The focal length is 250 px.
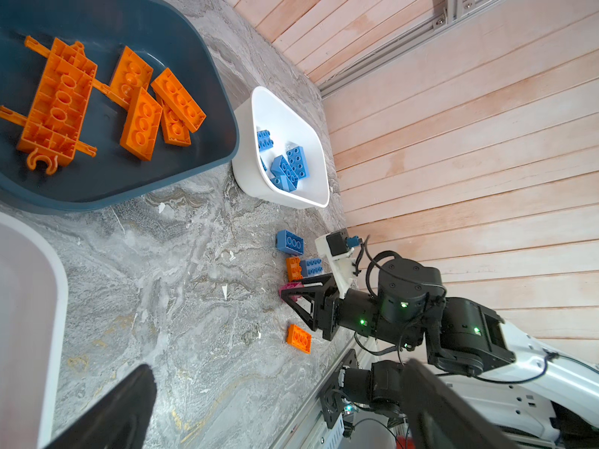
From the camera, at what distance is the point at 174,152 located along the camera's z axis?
0.992ft

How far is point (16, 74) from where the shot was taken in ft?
0.609

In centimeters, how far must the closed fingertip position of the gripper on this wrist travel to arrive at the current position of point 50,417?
14.4

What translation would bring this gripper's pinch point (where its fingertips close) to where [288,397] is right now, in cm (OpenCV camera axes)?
(-1.1, 21.4, 31.6)

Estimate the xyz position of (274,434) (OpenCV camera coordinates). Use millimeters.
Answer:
(-38, 295, 366)

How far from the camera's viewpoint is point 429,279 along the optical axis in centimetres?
30.7

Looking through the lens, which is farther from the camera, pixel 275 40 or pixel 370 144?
pixel 370 144

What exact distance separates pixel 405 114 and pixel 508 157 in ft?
0.905

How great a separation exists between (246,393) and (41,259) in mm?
290

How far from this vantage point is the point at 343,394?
1.778ft

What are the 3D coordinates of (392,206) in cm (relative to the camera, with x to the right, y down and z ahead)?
(28.7, -5.0, 82.2)

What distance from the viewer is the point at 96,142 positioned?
0.228m

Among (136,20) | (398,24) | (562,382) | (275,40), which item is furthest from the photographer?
(398,24)

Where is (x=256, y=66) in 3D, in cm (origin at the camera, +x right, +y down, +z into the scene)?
(-9.2, -30.6, 52.5)

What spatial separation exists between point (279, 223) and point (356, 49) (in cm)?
58.6

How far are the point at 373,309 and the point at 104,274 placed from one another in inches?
12.95

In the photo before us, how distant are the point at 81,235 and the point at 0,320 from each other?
7.6 cm

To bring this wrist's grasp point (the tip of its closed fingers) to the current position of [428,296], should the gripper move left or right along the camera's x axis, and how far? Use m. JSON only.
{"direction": "right", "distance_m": 0.153}

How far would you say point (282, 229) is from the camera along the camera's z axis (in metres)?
0.492

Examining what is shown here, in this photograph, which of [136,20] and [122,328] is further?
[136,20]

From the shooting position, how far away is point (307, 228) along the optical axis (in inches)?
22.90

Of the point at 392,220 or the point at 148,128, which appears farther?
the point at 392,220

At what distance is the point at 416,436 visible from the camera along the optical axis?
3.36 inches

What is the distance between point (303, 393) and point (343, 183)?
2.042ft

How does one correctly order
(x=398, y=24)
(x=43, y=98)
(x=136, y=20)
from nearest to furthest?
(x=43, y=98) < (x=136, y=20) < (x=398, y=24)

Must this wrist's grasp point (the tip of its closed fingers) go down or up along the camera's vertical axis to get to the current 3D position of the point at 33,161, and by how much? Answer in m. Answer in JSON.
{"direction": "up", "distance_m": 0.099}

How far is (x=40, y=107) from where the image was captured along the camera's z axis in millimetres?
186
